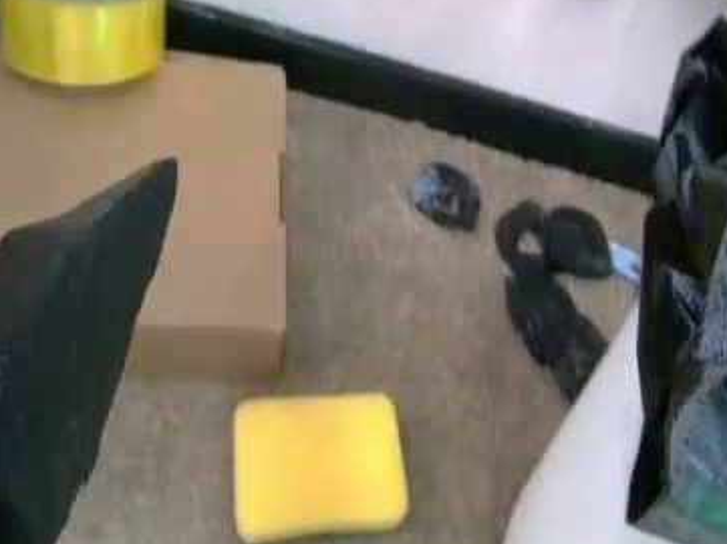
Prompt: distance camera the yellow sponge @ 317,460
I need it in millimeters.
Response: 435mm

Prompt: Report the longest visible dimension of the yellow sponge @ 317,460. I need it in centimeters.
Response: 11.2cm

